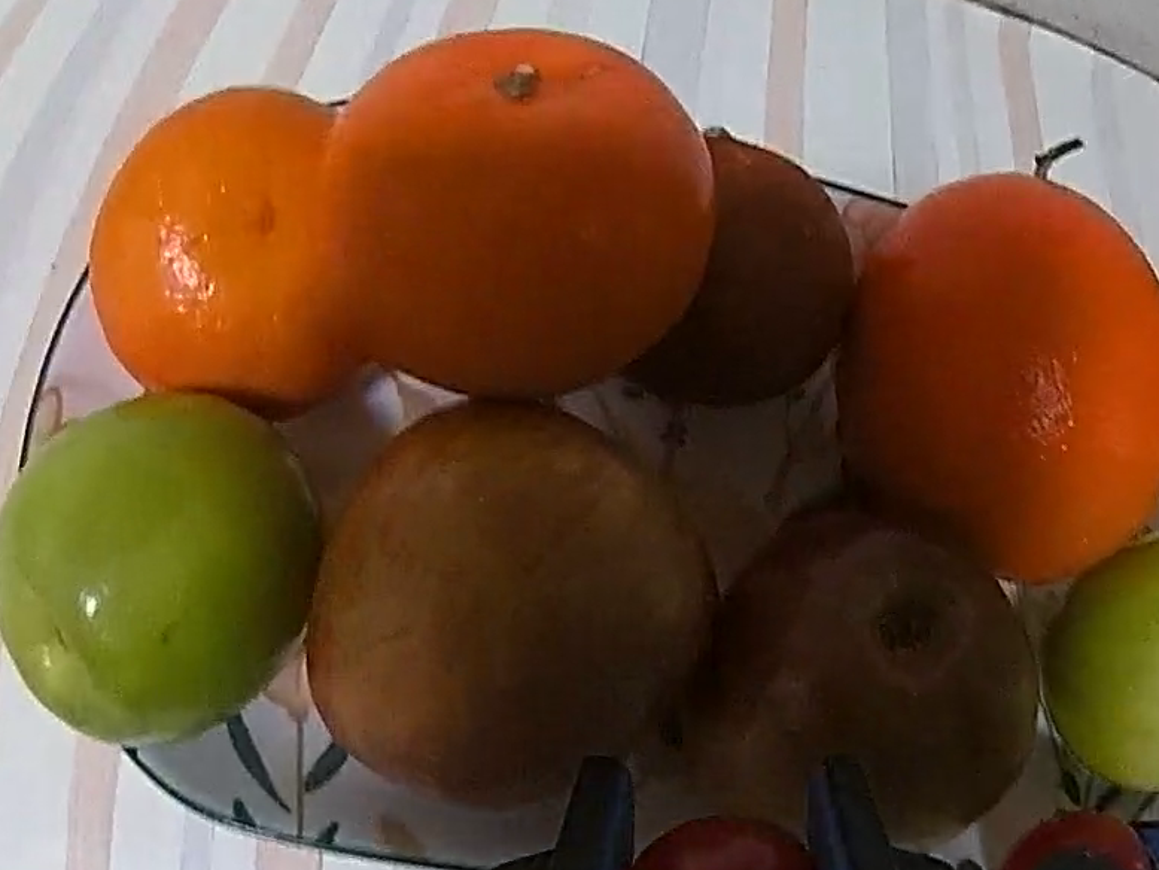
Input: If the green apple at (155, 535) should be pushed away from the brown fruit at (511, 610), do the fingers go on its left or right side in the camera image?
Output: Right.
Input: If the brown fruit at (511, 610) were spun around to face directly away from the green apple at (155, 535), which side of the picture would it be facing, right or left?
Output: Right.
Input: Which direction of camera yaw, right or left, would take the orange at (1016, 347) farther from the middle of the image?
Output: Left.
